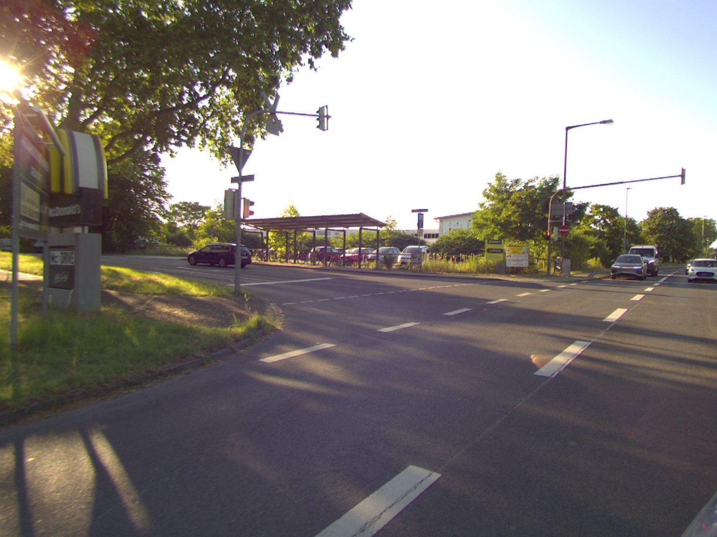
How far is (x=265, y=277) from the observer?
2093 cm

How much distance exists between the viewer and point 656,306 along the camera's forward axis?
13.0 metres

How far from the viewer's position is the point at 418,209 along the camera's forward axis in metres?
28.5

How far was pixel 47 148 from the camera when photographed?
784 centimetres

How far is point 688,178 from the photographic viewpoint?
83.1 ft

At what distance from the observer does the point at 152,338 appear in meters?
6.65

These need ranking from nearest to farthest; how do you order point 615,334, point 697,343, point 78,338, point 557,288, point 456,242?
point 78,338 → point 697,343 → point 615,334 → point 557,288 → point 456,242

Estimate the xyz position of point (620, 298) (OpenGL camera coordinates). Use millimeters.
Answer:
(8508, -922, -15198)

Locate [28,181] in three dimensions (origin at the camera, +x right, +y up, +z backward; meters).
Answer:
(-4.36, 1.11, -6.15)

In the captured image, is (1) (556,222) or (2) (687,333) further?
(1) (556,222)

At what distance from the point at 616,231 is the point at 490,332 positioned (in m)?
64.2

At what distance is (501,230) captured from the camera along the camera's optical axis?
3234 cm

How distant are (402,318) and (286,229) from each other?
31.6m

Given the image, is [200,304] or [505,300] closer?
[200,304]

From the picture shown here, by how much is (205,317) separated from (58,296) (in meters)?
2.78

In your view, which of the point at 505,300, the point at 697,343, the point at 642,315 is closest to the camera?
the point at 697,343

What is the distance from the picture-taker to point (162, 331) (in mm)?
7300

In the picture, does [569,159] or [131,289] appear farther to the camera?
[569,159]

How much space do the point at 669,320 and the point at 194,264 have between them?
82.9ft

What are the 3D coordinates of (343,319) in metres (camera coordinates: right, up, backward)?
(-0.33, -1.08, -10.33)

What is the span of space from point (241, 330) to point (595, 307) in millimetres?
9389

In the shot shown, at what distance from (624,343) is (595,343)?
0.48 meters

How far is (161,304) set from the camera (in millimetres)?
10848
